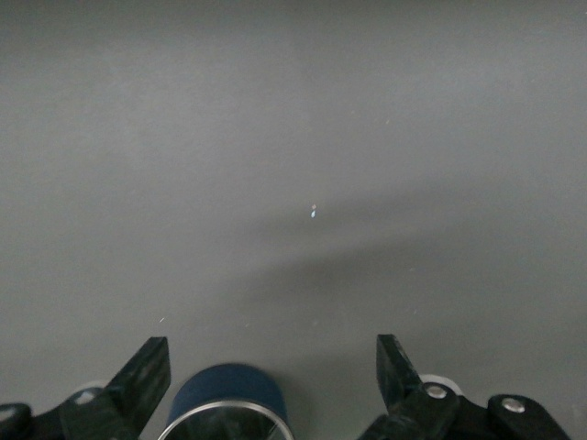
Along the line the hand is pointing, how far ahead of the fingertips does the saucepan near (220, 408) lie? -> 235 mm
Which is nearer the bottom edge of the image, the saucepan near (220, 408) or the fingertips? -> the saucepan near (220, 408)
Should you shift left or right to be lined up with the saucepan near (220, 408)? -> left
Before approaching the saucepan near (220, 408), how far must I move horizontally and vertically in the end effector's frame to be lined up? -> left by 79 mm; down by 175 mm
